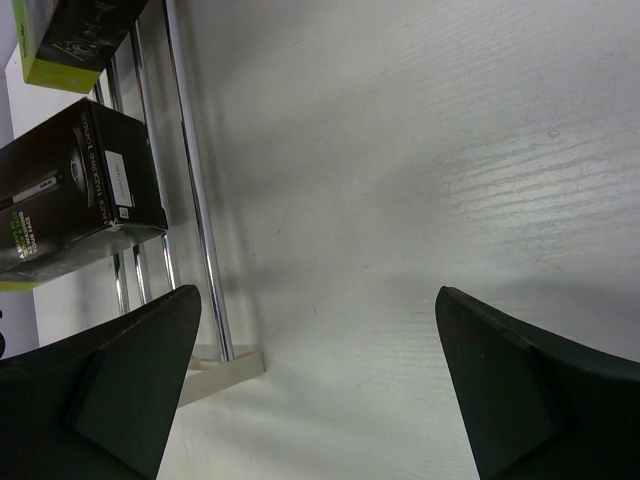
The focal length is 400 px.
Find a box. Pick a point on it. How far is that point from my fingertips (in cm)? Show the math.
Where the fingertips would meet: pixel (310, 288), depth ≈ 14.9 cm
Box: pixel (81, 195), depth ≈ 27.9 cm
Ahead = object depth - fingertip depth = 27.9 - 14.9 = 13.0 cm
Right of the fingertips ≈ -16.6 cm
Down from the fingertips ≈ -5.0 cm
Distance = sqrt(ahead^2 + right^2 + down^2) = sqrt(13.0^2 + (-16.6)^2 + (-5.0)^2) = 21.7 cm
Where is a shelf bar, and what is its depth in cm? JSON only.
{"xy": [203, 217], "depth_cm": 27.9}
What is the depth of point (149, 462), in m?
0.11
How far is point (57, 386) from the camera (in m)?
0.07
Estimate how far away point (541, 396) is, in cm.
7.9
